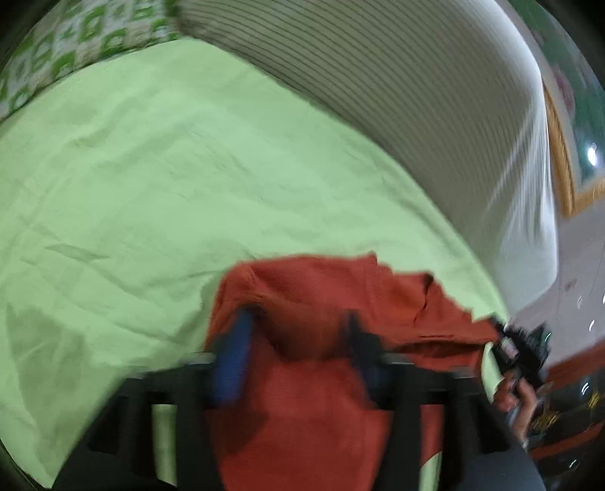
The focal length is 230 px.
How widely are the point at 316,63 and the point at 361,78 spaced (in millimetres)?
67

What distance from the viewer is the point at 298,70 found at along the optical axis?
0.238 m

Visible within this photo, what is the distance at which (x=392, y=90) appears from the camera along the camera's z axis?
0.244m

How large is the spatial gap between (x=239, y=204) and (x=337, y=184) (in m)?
0.110

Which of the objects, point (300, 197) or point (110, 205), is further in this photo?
point (300, 197)

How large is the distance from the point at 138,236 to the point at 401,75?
349 mm

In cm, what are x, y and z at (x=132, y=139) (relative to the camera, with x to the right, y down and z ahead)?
(-13.0, -8.9, 13.0)

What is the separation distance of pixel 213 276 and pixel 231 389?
91mm

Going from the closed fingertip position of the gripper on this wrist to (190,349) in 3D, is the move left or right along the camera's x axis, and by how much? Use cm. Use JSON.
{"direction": "left", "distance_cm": 6.6}

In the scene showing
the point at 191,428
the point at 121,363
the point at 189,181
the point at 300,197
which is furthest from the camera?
the point at 300,197

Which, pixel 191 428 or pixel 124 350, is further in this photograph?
pixel 124 350

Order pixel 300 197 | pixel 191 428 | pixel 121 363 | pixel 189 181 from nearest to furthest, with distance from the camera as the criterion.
pixel 191 428 < pixel 121 363 < pixel 189 181 < pixel 300 197

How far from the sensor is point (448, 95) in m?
0.207

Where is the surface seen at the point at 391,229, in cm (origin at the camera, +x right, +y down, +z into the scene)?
(10.9, -2.8, 25.7)

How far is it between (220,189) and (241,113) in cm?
8.9

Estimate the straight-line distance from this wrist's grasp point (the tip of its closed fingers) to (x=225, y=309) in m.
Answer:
0.045

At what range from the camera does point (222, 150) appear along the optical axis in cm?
17.2

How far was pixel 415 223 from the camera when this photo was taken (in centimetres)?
28.6

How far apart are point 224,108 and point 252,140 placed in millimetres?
47

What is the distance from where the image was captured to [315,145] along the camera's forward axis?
0.737ft

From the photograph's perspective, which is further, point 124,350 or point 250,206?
point 250,206

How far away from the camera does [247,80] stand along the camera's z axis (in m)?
0.200

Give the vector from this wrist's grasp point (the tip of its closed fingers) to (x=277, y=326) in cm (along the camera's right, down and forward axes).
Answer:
(-1.3, 1.1, 0.7)

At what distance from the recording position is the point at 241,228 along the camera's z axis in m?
0.166

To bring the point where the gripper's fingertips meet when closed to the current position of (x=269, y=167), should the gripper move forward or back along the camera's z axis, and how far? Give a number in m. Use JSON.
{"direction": "forward", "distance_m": 0.062}

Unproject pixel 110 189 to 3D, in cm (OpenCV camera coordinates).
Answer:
(-13.0, -4.4, 11.6)

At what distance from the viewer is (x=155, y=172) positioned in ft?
0.453
